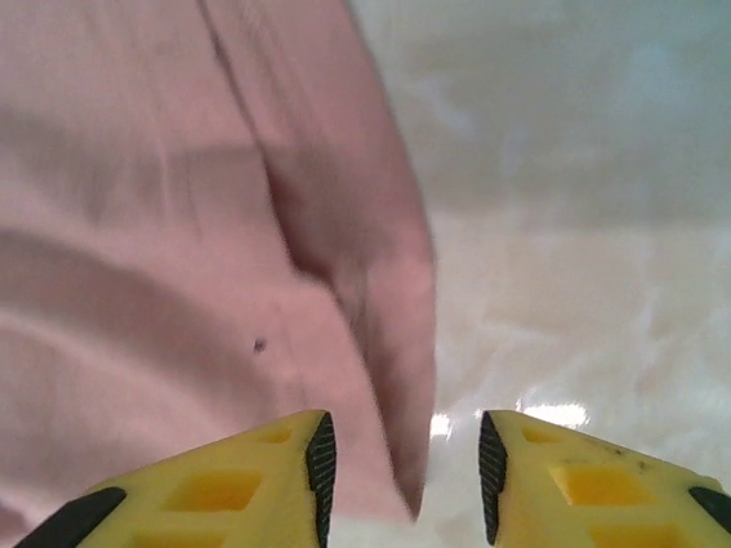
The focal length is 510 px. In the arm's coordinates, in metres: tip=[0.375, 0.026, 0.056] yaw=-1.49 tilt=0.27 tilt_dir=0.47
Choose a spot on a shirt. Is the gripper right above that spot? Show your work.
Shirt: pixel (147, 252)
Spot straight below the gripper: (424, 336)
Error right in the image ≈ -0.076 m
Error up in the image ≈ 0.023 m
Image right, in the arm's axes = (cos(yaw), sin(yaw)) = (cos(-1.49), sin(-1.49)) = (0.081, -0.997)
Image up, in the arm's axes = (-sin(yaw), cos(yaw)) = (0.997, 0.081)
Move = error right × image right + error up × image up = -0.076 × (0.081, -0.997) + 0.023 × (0.997, 0.081) = (0.017, 0.078) m
Target = tip + move = (0.375, 0.026) + (0.017, 0.078) = (0.392, 0.104) m
Distance to move = √(0.017² + 0.078²) = 0.080 m
Lined up (within 0.02 m)? 0.080 ≥ 0.02, so no
